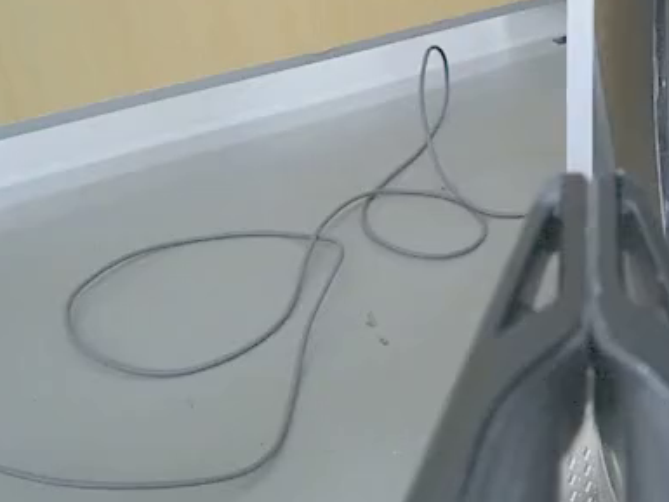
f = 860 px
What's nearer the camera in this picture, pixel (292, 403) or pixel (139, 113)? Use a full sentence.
Of pixel (292, 403) and pixel (139, 113), the camera is closer to pixel (292, 403).
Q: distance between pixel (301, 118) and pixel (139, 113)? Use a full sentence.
In the real scene, pixel (301, 118) and pixel (139, 113) are separated by 19cm, point to point.
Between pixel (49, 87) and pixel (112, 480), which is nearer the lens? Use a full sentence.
Between pixel (49, 87) and pixel (112, 480), the nearer to the camera turns out to be pixel (112, 480).
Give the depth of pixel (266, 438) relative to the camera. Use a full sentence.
From where the picture was taken, pixel (266, 438) is about 77cm away.
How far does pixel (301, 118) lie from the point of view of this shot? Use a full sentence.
The range from the camera to pixel (301, 118) is 118cm.
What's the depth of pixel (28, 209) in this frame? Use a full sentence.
Pixel (28, 209) appears at a camera distance of 110cm.
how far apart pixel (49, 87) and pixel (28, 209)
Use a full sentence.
Going straight from pixel (49, 87) to pixel (28, 209) covers 14cm.
